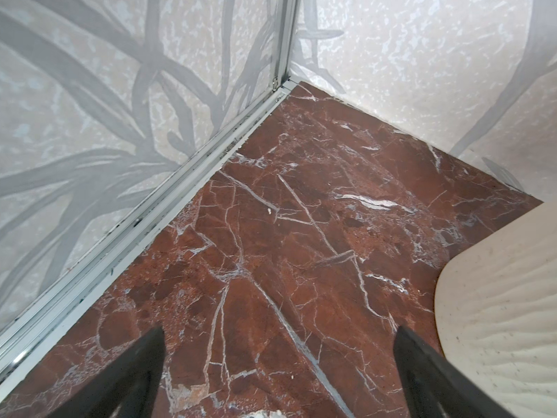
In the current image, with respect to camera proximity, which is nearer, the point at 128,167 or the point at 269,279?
the point at 269,279

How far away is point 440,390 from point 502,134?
507mm

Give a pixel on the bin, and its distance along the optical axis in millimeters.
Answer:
[524,307], 187 millimeters

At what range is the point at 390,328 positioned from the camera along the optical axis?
0.274 m

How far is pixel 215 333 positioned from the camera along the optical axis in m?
0.247

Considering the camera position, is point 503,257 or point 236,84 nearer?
point 503,257

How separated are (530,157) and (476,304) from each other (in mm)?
343

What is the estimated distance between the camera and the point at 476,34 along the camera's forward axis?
340mm

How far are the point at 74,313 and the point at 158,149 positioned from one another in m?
0.209

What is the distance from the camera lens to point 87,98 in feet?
0.751

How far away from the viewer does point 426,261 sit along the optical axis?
0.323 meters

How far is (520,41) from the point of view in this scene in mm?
323

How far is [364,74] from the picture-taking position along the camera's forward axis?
451 millimetres

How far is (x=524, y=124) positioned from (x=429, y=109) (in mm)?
137

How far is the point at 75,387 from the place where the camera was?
0.694 feet

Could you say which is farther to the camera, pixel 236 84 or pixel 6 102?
pixel 236 84

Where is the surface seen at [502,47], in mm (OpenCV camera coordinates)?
(322, -218, 336)

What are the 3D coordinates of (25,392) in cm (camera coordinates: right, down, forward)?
(-22.2, 15.0, 20.6)
